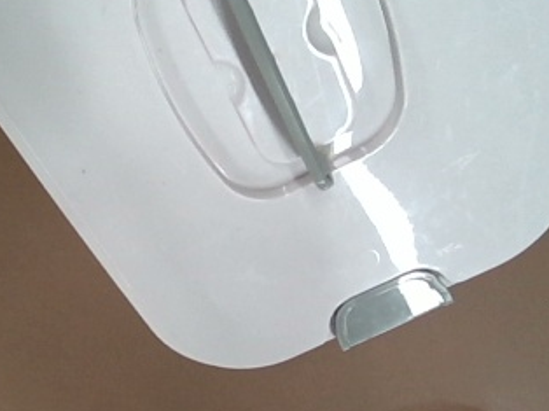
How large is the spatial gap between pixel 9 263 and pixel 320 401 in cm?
30.5

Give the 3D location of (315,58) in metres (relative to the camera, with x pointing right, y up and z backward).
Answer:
(0.016, 0.062, -0.305)

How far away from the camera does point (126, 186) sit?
314 millimetres

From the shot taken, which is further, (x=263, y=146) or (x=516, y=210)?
(x=516, y=210)

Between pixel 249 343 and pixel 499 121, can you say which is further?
pixel 249 343

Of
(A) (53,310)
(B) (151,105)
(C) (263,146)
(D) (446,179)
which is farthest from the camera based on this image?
(A) (53,310)

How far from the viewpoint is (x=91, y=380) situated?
0.554m

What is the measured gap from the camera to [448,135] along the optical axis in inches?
13.12

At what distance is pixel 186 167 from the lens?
31.5 centimetres

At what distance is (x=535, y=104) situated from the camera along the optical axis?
33.3 cm

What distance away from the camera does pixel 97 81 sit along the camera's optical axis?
0.949 ft

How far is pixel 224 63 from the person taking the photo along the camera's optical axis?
29.8 centimetres

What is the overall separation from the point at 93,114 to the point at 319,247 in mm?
130

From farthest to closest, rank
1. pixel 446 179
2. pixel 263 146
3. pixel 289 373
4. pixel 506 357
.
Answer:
pixel 506 357 > pixel 289 373 > pixel 446 179 > pixel 263 146

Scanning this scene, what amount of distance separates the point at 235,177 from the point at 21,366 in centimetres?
32.0

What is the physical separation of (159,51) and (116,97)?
0.027 m

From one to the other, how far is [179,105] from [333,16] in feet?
0.243

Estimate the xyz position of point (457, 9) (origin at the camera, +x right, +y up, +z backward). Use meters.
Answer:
(0.074, 0.080, -0.306)

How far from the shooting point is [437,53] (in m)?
0.314

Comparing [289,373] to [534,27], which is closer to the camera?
[534,27]

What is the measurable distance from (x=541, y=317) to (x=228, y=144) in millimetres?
410

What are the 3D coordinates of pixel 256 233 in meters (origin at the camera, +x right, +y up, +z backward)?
(-0.010, -0.014, -0.338)

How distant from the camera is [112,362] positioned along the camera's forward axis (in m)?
0.551
